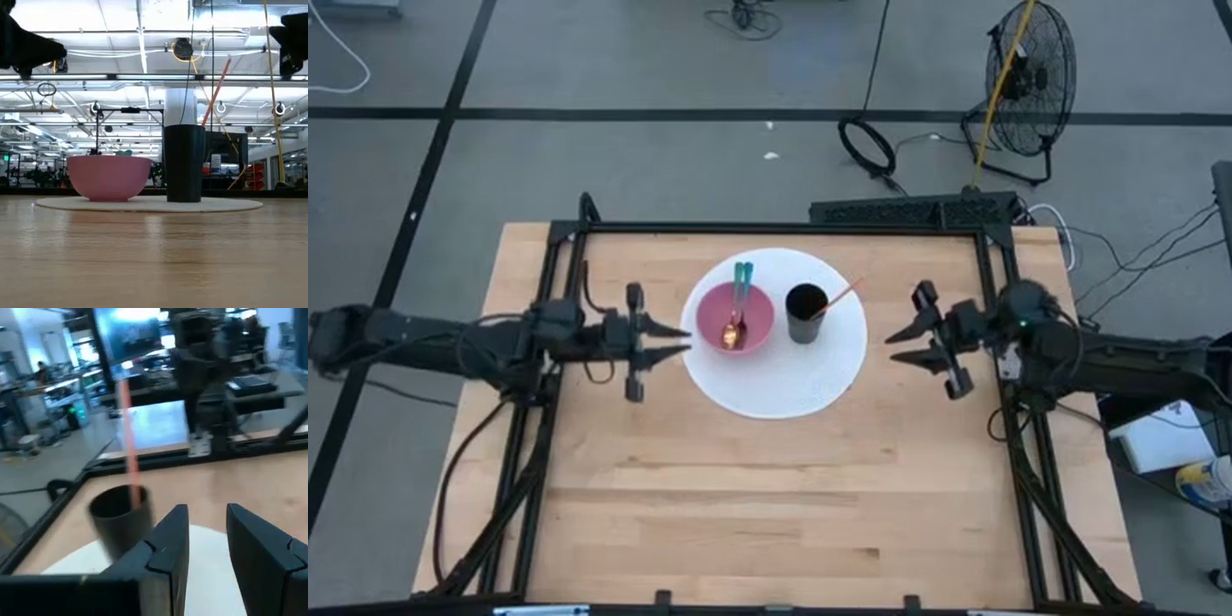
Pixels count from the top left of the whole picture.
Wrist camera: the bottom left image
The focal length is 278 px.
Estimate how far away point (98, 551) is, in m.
0.46
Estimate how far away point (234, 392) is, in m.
1.08
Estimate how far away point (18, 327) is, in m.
4.83
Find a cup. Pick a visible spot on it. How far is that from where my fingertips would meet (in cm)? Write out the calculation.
Where the fingertips would meet: pixel (204, 514), depth ≈ 11.0 cm
Cup: pixel (120, 518), depth ≈ 30.3 cm
Forward = object depth − fingertip depth = 30.3 − 11.0 = 19.3 cm
Right of the fingertips ≈ -7.4 cm
Down from the fingertips ≈ 3.8 cm
Straight-line distance = √(forward² + right² + down²) = √(19.3² + (-7.4)² + 3.8²) = 21.0 cm
